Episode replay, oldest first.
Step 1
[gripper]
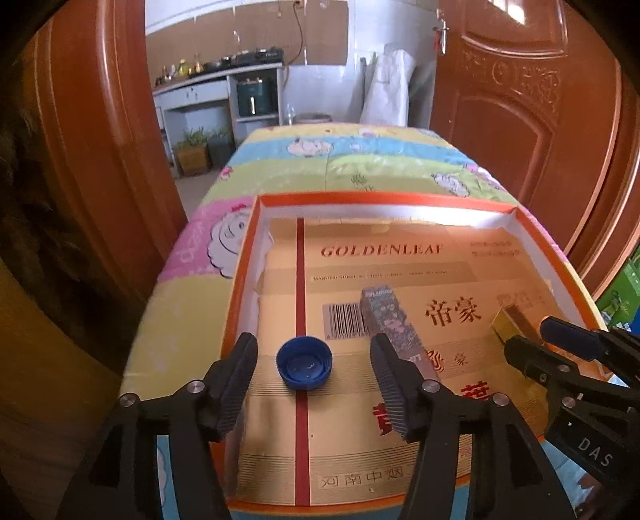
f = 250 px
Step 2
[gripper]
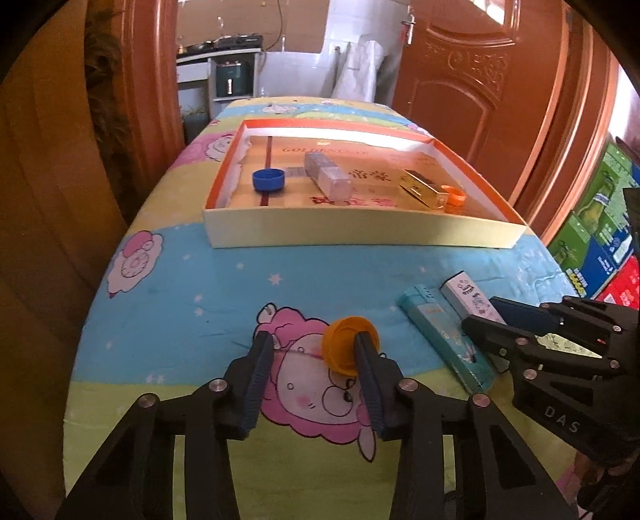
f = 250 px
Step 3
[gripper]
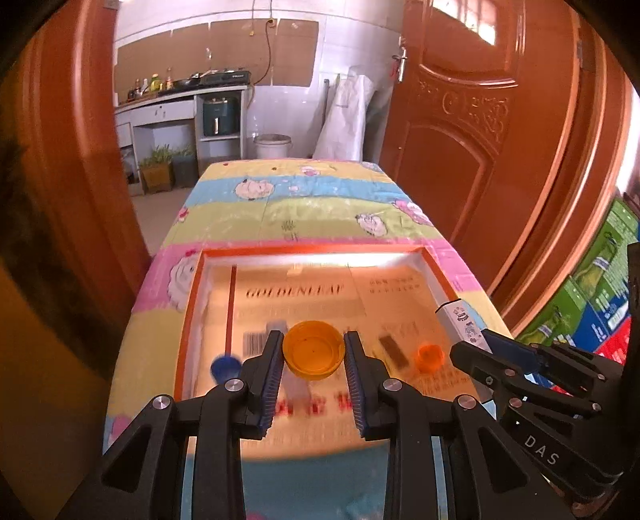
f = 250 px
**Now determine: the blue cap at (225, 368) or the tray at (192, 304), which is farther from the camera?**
Probably the tray.

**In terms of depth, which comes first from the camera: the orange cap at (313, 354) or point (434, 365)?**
the orange cap at (313, 354)

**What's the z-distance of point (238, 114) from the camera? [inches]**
Depth: 55.6 inches.

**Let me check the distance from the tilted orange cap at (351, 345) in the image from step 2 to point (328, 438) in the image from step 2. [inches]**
Approximately 1.9 inches.

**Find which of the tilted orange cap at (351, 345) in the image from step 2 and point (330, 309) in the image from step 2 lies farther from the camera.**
The farther one is point (330, 309) in the image from step 2.

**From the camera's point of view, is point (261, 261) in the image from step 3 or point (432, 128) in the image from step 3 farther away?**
Point (432, 128) in the image from step 3 is more distant.

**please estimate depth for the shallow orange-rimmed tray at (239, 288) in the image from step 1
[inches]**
The shallow orange-rimmed tray at (239, 288) in the image from step 1 sits about 5.9 inches away.

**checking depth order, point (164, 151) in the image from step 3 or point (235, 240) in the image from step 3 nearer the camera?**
Point (235, 240) in the image from step 3, I think.

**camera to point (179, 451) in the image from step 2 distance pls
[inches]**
The camera is 3.2 inches from point (179, 451) in the image from step 2.

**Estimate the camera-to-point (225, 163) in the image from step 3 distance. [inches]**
Somewhere near 23.8 inches.

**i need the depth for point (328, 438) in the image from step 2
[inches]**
3.8 inches from the camera.

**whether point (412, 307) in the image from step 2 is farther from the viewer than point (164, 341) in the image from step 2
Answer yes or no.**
yes

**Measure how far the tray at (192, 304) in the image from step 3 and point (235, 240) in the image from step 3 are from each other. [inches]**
About 5.8 inches, straight-line.

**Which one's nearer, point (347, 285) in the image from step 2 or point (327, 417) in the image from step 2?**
Point (327, 417) in the image from step 2 sits closer.

